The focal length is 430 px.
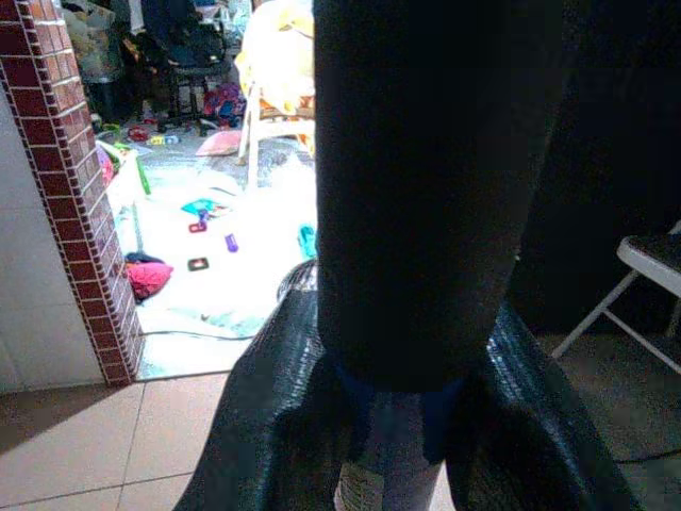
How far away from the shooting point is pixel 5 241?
904 millimetres

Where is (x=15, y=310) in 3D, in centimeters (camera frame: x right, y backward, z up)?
(-75.5, -98.7, -14.1)

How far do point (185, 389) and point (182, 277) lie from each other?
53.3cm

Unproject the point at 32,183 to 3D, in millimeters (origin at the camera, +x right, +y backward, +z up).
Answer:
(-619, -853, 131)

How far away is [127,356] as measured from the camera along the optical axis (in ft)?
3.621

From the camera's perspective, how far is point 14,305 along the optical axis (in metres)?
0.980

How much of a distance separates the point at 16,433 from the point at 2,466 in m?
0.083

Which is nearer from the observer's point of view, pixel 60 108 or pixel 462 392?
pixel 462 392

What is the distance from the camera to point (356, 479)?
0.252 ft

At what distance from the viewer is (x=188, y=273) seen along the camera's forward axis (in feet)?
5.227

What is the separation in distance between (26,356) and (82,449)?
0.922 feet

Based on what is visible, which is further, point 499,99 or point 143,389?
point 143,389

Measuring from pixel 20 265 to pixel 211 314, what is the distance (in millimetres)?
569

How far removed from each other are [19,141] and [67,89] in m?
0.138

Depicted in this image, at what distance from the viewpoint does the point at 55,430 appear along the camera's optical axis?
3.329 feet

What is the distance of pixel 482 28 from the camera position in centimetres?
4.8

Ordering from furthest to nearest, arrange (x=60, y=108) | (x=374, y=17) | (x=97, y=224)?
(x=97, y=224)
(x=60, y=108)
(x=374, y=17)

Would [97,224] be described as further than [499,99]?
Yes

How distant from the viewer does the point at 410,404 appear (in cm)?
6.3

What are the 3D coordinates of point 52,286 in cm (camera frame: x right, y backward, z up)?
(-66.0, -97.3, -8.6)

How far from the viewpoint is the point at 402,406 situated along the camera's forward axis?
6.3cm

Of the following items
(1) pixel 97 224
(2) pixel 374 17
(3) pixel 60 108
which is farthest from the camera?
(1) pixel 97 224

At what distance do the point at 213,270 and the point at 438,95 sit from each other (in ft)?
5.381
